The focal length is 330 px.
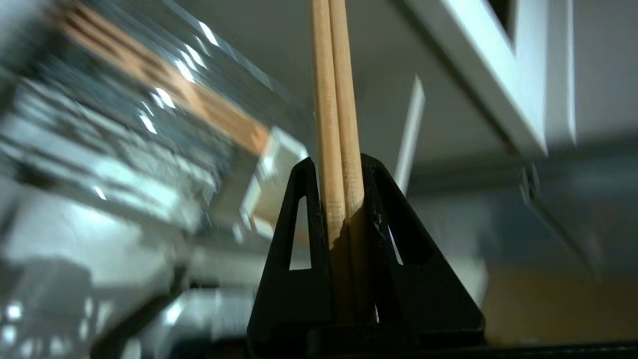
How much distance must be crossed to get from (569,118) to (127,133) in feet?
2.52

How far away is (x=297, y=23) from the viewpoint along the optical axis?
549 millimetres

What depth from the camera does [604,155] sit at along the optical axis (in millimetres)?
580

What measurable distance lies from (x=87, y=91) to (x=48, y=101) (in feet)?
0.16

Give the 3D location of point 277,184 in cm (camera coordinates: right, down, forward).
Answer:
(-6.4, -0.1, 54.3)

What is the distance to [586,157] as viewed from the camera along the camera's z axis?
0.60 m

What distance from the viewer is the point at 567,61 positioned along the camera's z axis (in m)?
0.65

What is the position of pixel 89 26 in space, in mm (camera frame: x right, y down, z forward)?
(-287, -201, 409)

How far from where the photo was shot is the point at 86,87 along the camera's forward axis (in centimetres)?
44.1

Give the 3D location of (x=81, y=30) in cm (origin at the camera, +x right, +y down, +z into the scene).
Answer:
(-29.4, -19.5, 40.6)

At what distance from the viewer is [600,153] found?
58.5 centimetres

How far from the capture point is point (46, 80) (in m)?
0.42

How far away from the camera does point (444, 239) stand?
1072mm

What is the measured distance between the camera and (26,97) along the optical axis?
0.42 metres
